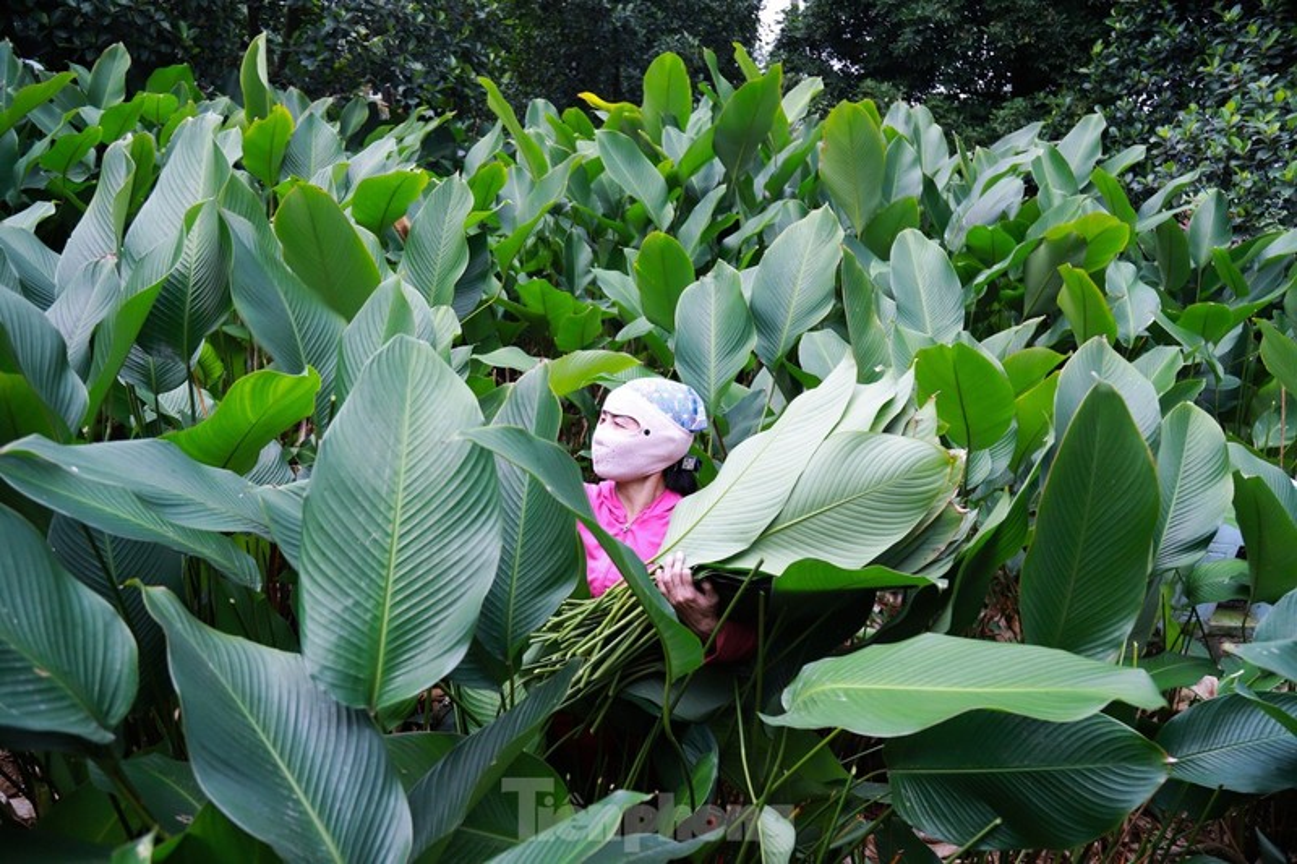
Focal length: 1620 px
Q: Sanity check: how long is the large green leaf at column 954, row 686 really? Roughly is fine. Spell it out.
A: Fifty-seven centimetres.
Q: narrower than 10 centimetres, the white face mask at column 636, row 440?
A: No.
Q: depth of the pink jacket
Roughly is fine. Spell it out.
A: Three hundred twenty-seven centimetres.
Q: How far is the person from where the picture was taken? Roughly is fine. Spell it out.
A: Three hundred thirty-nine centimetres.
